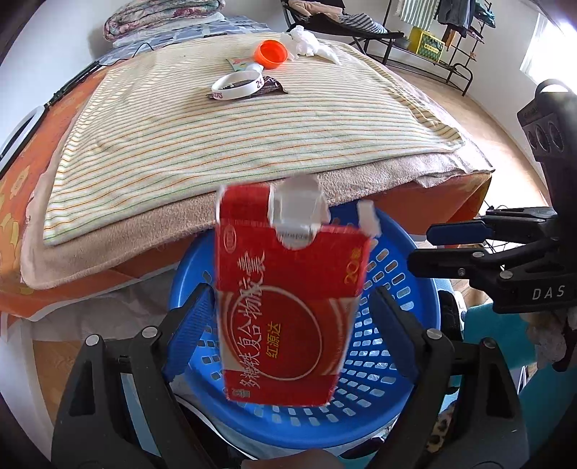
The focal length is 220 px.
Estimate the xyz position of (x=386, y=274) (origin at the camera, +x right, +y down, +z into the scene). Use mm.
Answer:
(119, 57, 250)

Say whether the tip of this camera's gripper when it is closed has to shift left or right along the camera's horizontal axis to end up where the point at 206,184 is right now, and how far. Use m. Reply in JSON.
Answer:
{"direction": "left", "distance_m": 0.055}

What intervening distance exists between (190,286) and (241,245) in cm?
12.3

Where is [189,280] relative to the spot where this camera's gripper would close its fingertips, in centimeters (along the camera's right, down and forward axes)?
(-8.8, 1.2, 4.9)

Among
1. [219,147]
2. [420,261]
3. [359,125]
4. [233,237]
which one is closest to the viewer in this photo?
[233,237]

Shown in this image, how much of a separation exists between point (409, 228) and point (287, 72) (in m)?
0.323

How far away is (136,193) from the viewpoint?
0.133m

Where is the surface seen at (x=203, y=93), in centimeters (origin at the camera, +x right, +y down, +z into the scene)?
(-9.8, -15.3, 20.8)

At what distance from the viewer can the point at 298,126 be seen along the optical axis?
19.3 cm

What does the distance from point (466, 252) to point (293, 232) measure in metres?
0.098

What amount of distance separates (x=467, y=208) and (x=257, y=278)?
1.467ft

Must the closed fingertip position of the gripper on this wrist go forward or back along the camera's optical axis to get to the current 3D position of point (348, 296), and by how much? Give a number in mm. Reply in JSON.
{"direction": "back", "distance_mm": 37}

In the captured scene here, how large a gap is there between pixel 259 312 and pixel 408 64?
275.7 cm

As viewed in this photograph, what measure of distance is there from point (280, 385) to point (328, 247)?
77 mm

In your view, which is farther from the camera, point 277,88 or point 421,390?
point 277,88

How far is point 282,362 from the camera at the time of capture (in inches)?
3.69

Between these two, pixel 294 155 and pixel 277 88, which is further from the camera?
pixel 277 88

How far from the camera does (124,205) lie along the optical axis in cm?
12.7

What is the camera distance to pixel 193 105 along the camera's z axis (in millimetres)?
193

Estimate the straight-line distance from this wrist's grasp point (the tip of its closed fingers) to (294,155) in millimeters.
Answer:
100

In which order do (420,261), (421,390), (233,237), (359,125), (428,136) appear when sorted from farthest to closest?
(428,136) → (359,125) → (420,261) → (233,237) → (421,390)

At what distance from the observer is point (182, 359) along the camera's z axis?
2.67 inches

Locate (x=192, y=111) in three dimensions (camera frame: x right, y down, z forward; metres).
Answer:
(-0.097, -0.117, 0.187)

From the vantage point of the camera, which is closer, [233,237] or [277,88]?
[233,237]

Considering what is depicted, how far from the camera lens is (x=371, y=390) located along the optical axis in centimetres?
17.6

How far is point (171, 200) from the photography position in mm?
134

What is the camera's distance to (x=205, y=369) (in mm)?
154
